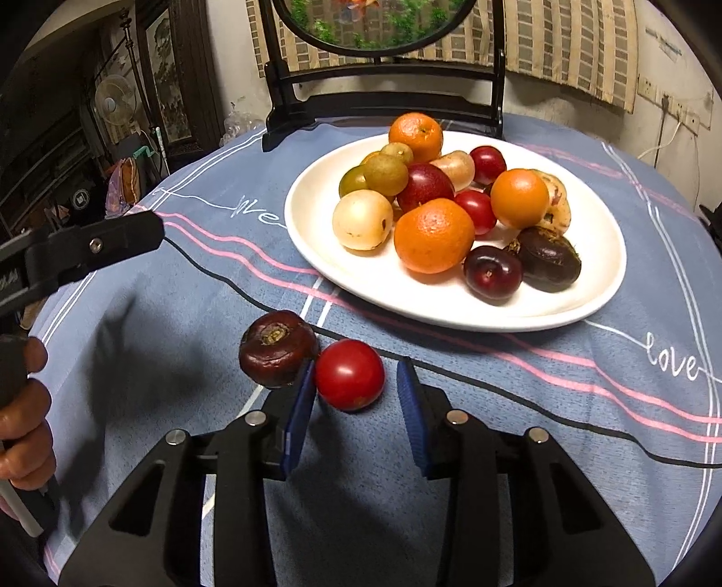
The red tomato is approximately 2.9 cm in width.
The estimated depth of the red tomato from the camera is 10.6 cm.
The camera is separated from the dark brown chestnut-like fruit by 12.2 cm.
The depth of the blue cloth is 14.1 cm.
